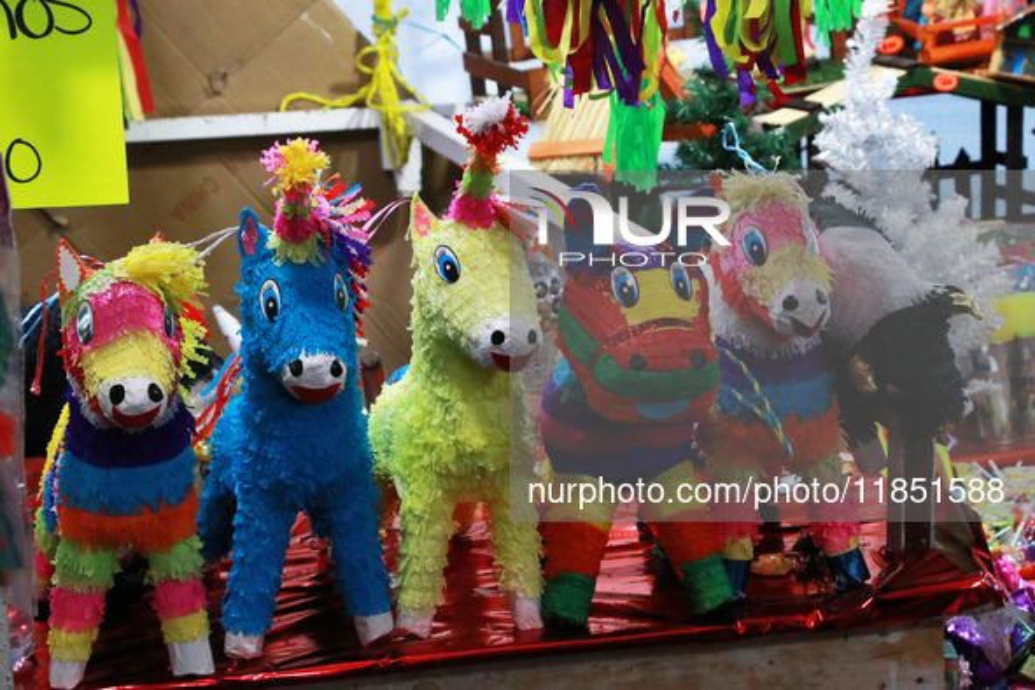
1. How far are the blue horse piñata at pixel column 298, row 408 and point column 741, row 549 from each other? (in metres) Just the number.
0.5
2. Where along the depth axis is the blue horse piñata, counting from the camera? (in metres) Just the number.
1.6
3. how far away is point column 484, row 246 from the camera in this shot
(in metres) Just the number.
1.6
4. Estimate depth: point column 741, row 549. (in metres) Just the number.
1.7
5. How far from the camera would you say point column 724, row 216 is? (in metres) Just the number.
1.6
